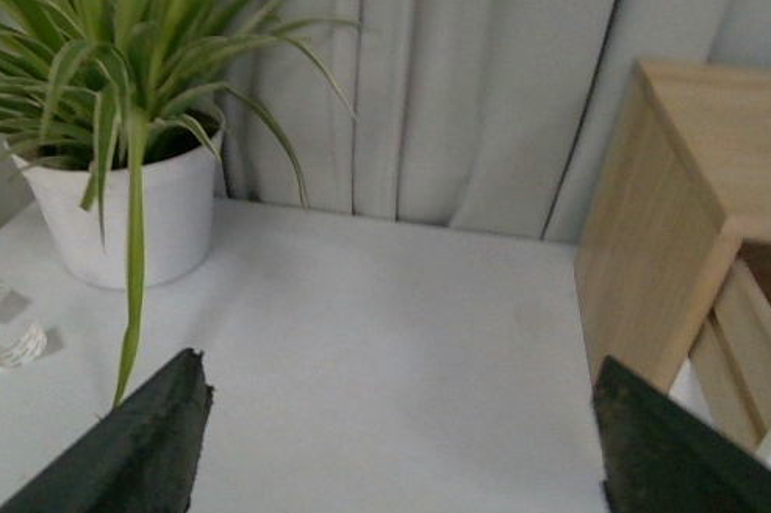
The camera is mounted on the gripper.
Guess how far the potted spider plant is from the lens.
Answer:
45.6 centimeters.
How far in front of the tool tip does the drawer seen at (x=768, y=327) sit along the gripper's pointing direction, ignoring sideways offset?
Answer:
14.5 centimeters.
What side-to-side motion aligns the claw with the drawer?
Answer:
Right 18.4 centimeters.
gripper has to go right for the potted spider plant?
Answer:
No.
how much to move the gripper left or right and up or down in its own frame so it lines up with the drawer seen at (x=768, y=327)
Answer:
Right 18.4 centimeters / down 9.9 centimeters.
